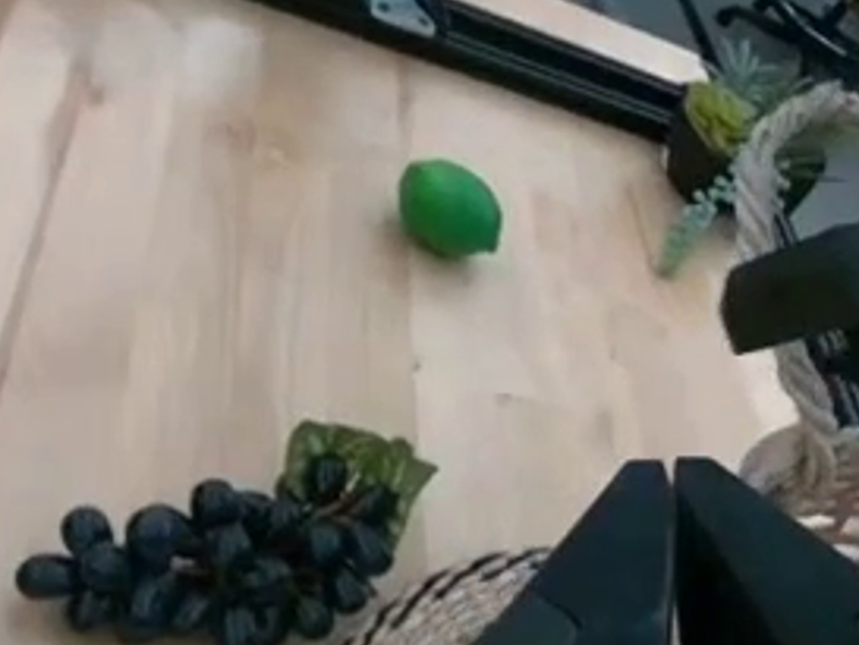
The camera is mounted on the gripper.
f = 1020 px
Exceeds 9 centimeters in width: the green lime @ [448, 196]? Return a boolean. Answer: False
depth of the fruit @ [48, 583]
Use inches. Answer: 13.9
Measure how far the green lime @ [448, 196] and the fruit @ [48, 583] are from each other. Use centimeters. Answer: 30.1
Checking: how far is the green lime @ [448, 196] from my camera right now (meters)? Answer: 0.578
